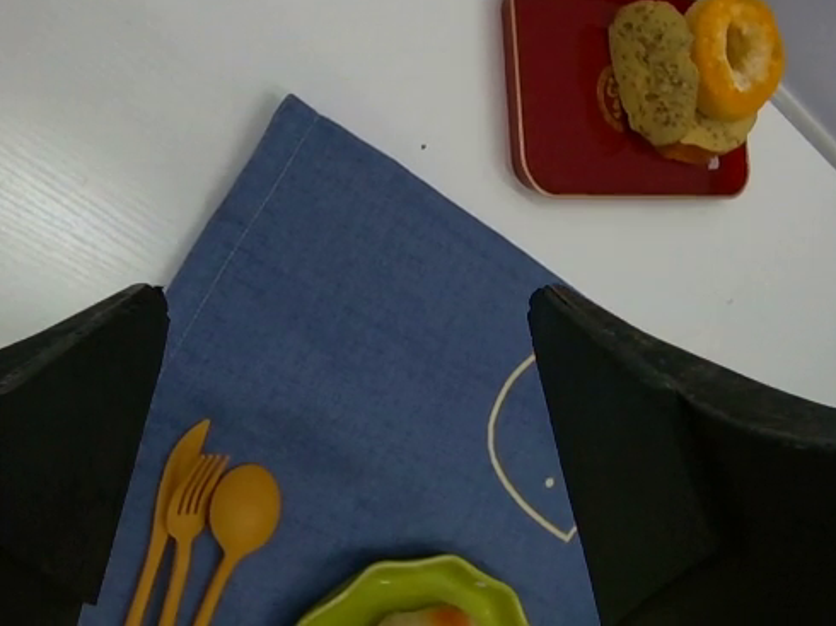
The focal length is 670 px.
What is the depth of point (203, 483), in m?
0.349
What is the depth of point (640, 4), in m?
0.485
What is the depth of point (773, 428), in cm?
6.8
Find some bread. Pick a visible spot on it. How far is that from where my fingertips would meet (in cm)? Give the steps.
Where the fingertips would meet: pixel (347, 299), depth ≈ 14.9 cm
Bread: pixel (650, 33), depth ≈ 48.0 cm
Ahead = object depth - fingertip depth = 48.0 - 14.9 = 33.1 cm
Right of the fingertips ≈ 20.7 cm
Down from the fingertips ≈ -15.6 cm
Straight-line distance = √(ahead² + right² + down²) = √(33.1² + 20.7² + (-15.6)²) = 42.0 cm
